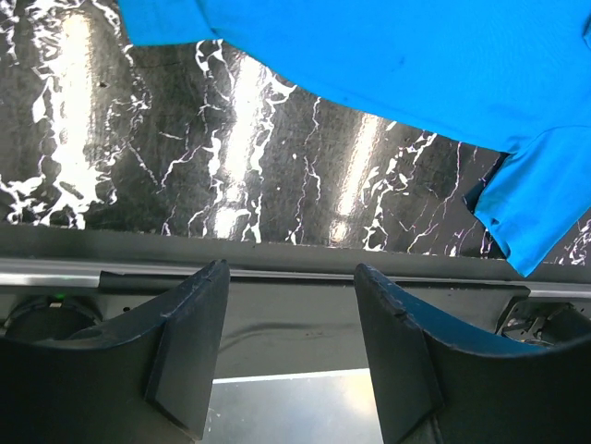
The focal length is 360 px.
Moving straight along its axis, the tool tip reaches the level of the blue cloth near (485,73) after 21.9 cm.
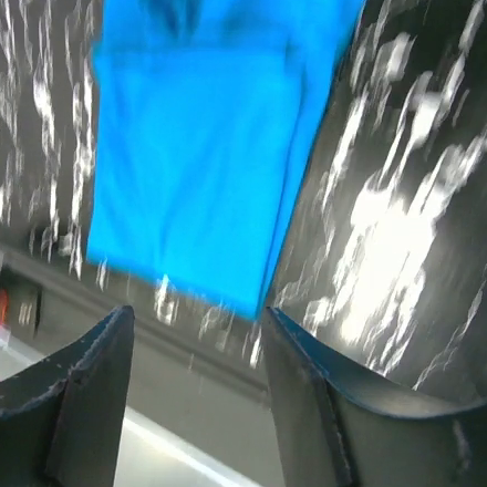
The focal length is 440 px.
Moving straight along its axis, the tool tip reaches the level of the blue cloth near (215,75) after 25.1 cm.
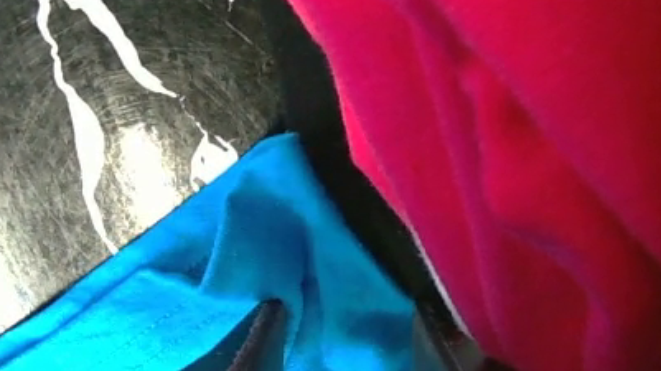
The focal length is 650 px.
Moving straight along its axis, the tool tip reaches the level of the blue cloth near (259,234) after 0.7 cm.
